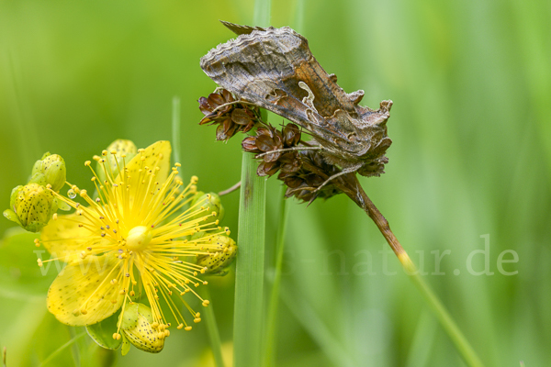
The yellow flower: how wide? Roughly is fine.
About 2 centimetres

how far away is the brown stem at [370, 211] from the yellow petal at [85, 291]
Roughly is fine.
About 3 centimetres

Let me know the depth of the moth. Roughly is fine.
About 5 centimetres

Checking: how far is the dried seed pod at [227, 114] from my camera right now? Roughly is fine.
About 5 centimetres

Depth to the brown stem at [370, 211], please. Roughly is fine.
About 5 centimetres

